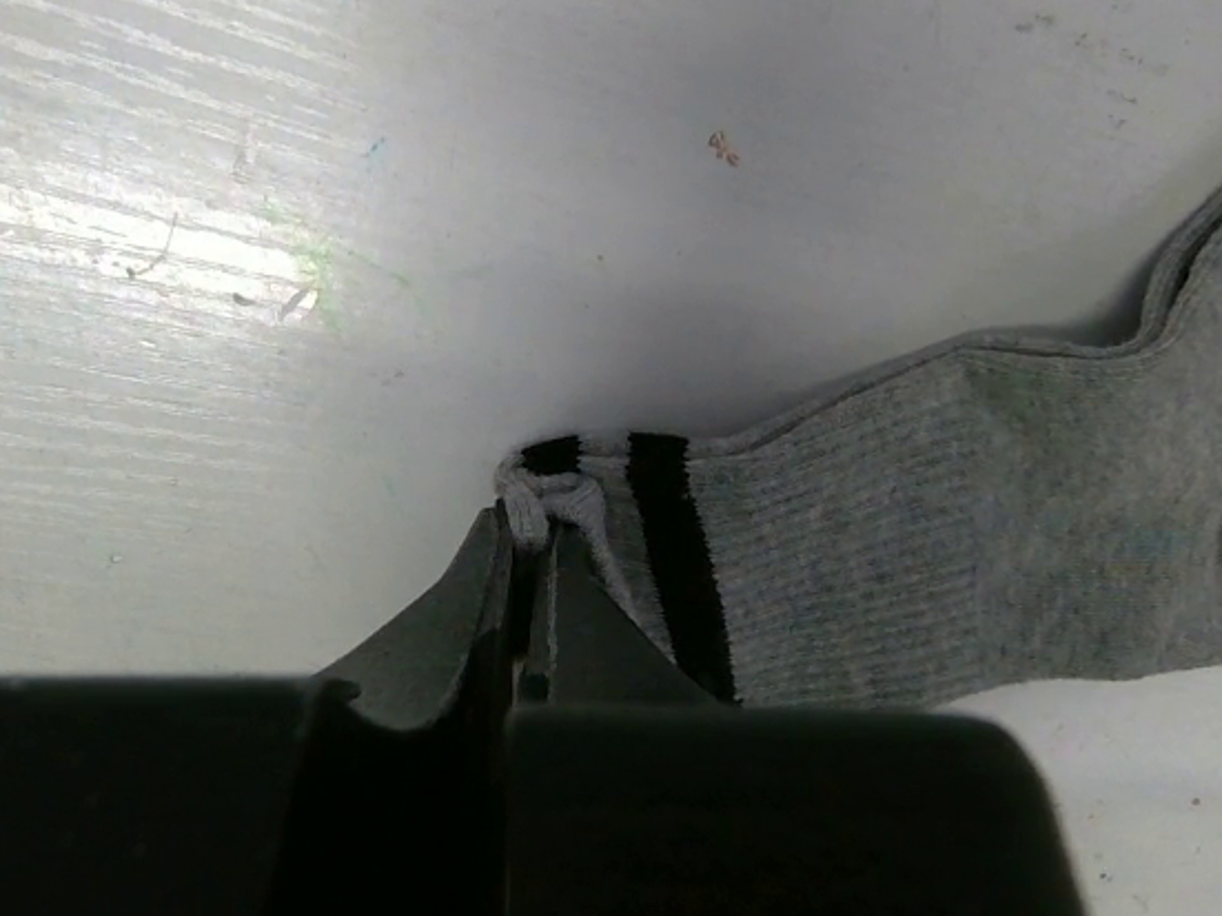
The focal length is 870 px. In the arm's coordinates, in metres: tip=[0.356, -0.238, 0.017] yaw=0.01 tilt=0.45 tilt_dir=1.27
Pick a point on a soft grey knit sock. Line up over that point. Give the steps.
Soft grey knit sock: at (1001, 511)
Going straight down, the gripper lands at: (531, 505)
Gap right in the image ≈ 0.088 m
Gap up in the image ≈ -0.003 m
Image right, in the arm's axes = (cos(yaw), sin(yaw)) = (cos(0.01), sin(0.01)) = (1.000, 0.010)
Image up, in the arm's axes = (-sin(yaw), cos(yaw)) = (-0.010, 1.000)
Move = gap right × image right + gap up × image up = 0.088 × (1.000, 0.010) + (-0.003) × (-0.010, 1.000) = (0.088, -0.002) m
Goal = tip + move = (0.356, -0.238) + (0.088, -0.002) = (0.444, -0.240) m
Length of the move = √(0.088² + (-0.002)²) = 0.088 m
Lined up to begin with (within 0.02 m)? 0.088 ≥ 0.02, so no
